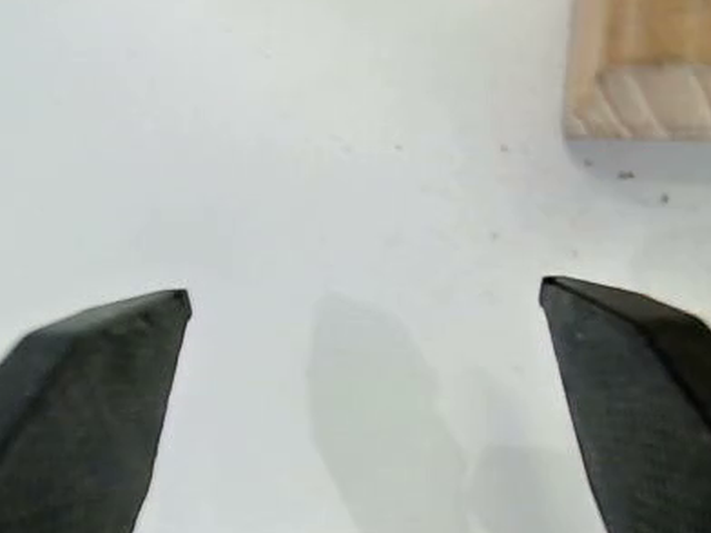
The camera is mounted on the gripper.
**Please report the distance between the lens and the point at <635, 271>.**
It's roughly 0.134 meters from the lens.

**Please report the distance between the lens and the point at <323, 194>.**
It's roughly 0.154 meters from the lens.

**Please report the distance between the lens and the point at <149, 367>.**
It's roughly 0.085 meters from the lens.

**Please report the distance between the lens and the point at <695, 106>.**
It's roughly 0.128 meters from the lens.

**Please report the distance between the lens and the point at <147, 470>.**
It's roughly 0.082 meters from the lens.

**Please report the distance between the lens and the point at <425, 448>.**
It's roughly 0.132 meters from the lens.

